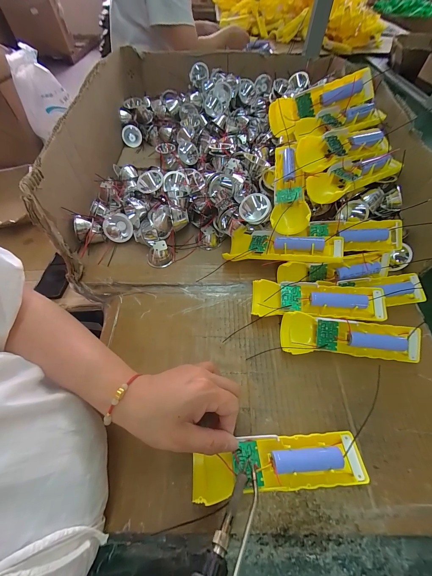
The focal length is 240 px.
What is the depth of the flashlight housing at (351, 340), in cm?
28.9
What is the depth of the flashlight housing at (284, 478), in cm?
22.3
